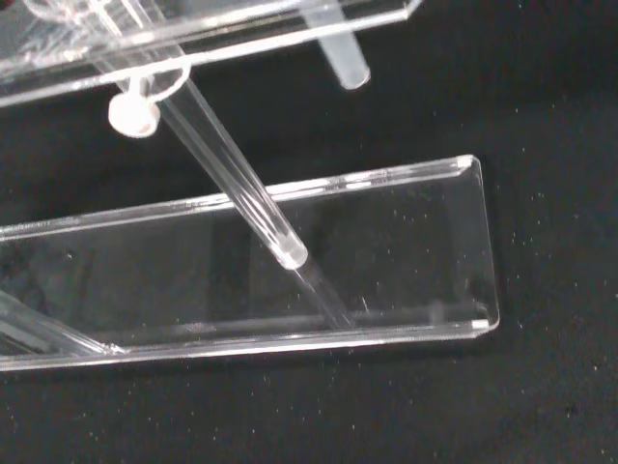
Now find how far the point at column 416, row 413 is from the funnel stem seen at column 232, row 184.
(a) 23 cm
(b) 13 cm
(b)
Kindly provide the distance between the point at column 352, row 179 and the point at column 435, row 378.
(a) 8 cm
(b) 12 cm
(b)
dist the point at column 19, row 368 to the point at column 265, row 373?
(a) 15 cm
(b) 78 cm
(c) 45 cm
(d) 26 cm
(a)
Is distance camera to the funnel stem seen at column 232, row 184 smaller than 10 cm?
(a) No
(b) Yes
(a)
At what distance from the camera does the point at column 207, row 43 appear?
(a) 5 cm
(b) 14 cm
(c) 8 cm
(b)
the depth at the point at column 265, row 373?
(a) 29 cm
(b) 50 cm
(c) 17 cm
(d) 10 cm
(a)
